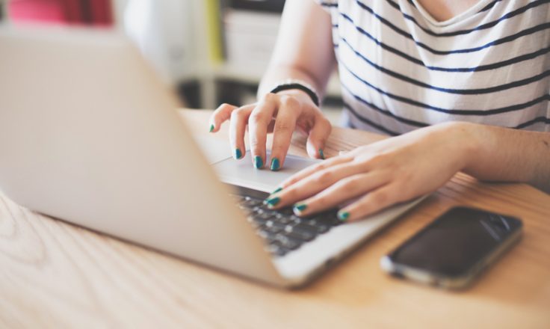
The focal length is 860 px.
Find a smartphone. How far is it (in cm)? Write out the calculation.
Pixel: (453, 247)
Endpoints: (385, 270), (521, 223)
Size in the image = √((521 − 385)² + (270 − 223)²) = 144 px
Real size ≈ 11.4 cm
Depth = focal length × real size ÷ size in the image = 860 × 11.4 ÷ 144 = 68.1 cm
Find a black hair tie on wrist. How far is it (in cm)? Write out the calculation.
Pixel: (299, 87)
Endpoints: (275, 87), (318, 97)
Size in the image = √((318 − 275)² + (97 − 87)²) = 44 px
Real size ≈ 5.6 cm
Depth = focal length × real size ÷ size in the image = 860 × 5.6 ÷ 44 = 109.5 cm
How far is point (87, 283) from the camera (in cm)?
68.0
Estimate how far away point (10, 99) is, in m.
0.67
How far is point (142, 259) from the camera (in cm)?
70.4
